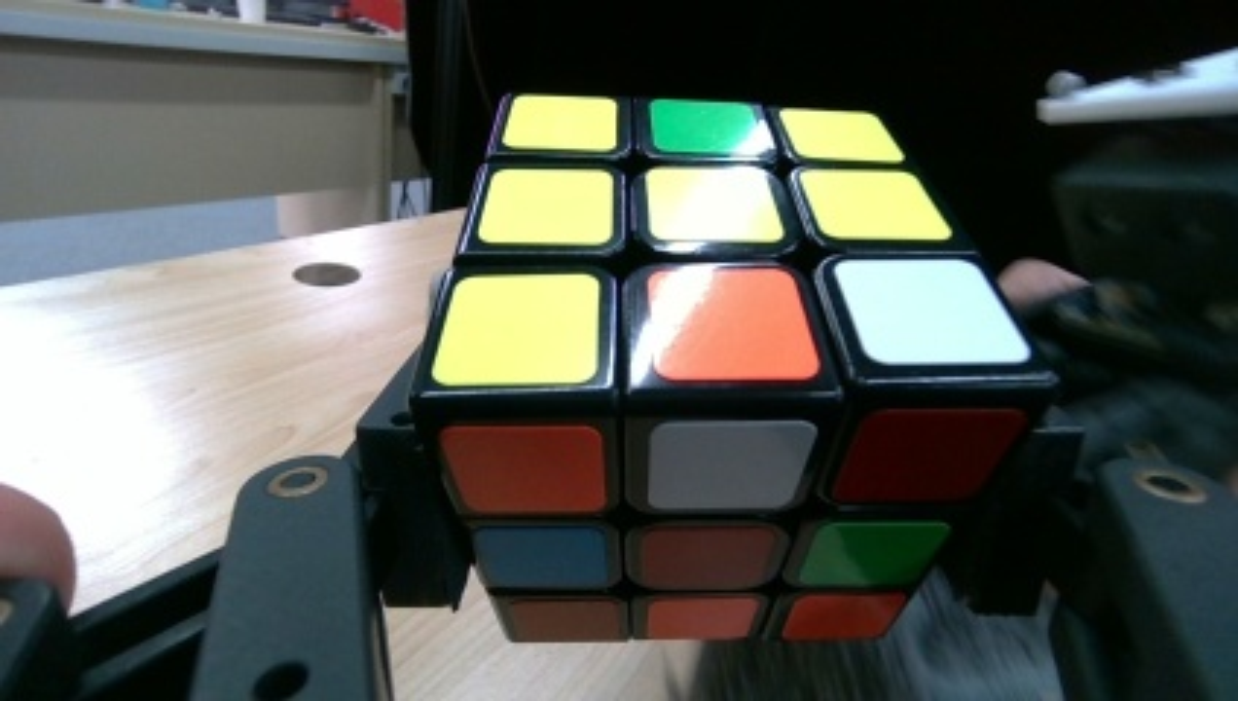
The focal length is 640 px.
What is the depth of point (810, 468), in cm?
6.9
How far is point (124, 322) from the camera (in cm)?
38.3
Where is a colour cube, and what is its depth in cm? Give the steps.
Pixel: (734, 384)
Edge pixels: (418, 368), (1046, 368)
Span in the image = 1046 - 418 = 628 px
True span ~ 6.3 cm
Depth = focal length * true span / span in the image = 640 * 6.3 / 628 = 6.4 cm
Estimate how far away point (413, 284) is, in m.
0.500
